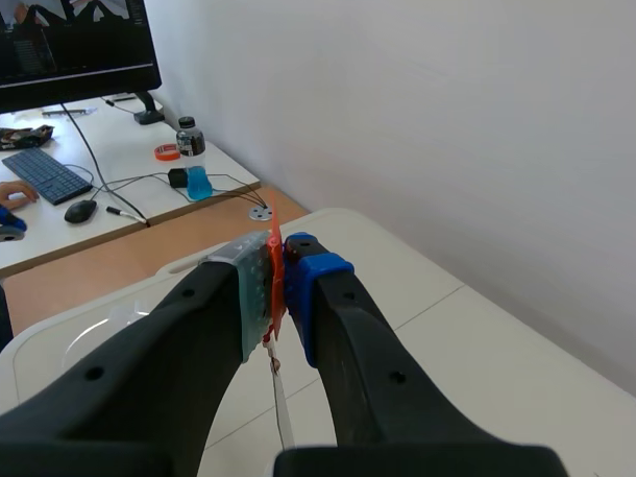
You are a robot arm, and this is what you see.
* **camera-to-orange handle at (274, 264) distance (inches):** 4.8
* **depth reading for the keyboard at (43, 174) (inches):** 48.4
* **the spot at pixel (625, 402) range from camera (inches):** 16.4
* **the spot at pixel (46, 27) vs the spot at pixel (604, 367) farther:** spot at pixel (46, 27)
